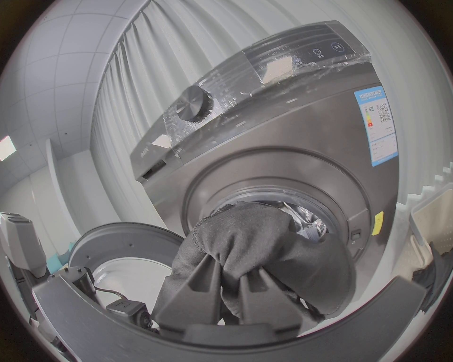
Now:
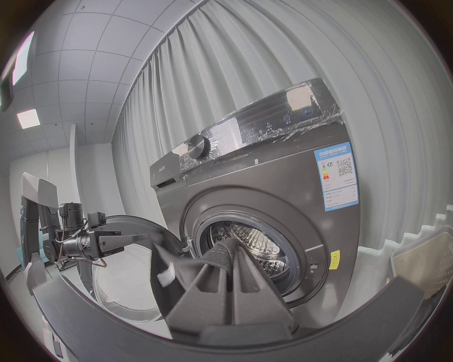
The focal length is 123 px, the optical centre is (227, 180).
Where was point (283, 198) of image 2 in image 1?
[326, 155]
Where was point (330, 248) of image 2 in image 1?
[374, 210]
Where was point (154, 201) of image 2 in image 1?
[145, 198]
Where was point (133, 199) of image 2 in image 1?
[124, 201]
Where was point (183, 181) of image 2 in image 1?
[177, 159]
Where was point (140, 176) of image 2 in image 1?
[126, 176]
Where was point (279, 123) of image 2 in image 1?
[310, 57]
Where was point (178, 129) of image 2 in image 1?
[157, 113]
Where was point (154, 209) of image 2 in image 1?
[148, 209]
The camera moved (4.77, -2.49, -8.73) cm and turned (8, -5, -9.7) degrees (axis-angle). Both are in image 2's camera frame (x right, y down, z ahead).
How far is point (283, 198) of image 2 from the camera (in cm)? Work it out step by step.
Match in image 1: (326, 155)
Lens distortion: too large to triangulate
Depth by eye ≈ 21.8 cm
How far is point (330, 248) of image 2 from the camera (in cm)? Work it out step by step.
Match in image 1: (374, 210)
Lens distortion: too large to triangulate
Depth by eye ≈ 18.1 cm
